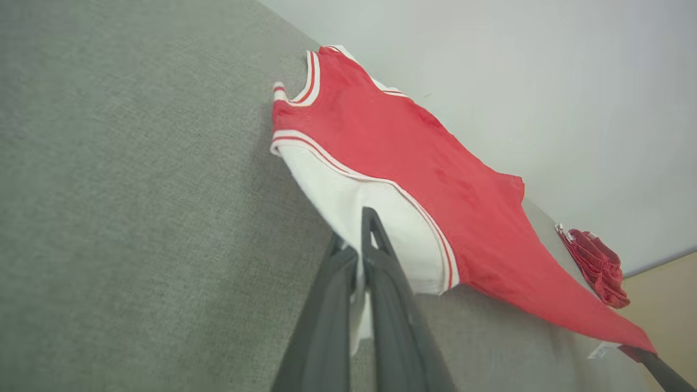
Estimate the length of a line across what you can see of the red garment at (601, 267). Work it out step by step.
Real span ≈ 17.7 cm
Edge pixels: (579, 230), (624, 306)
Span in the image = √((624 - 579)² + (306 - 230)²) = 88 px
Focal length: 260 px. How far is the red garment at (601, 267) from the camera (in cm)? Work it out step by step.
Distance from the camera = focal length × real span / span in the image = 260 × 17.7 / 88 = 52.3 cm
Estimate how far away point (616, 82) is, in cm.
59.5
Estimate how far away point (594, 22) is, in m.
0.520
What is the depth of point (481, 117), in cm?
67.6
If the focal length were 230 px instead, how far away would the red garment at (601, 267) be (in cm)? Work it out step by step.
Distance from the camera = focal length × real span / span in the image = 230 × 17.7 / 88 = 46.3 cm
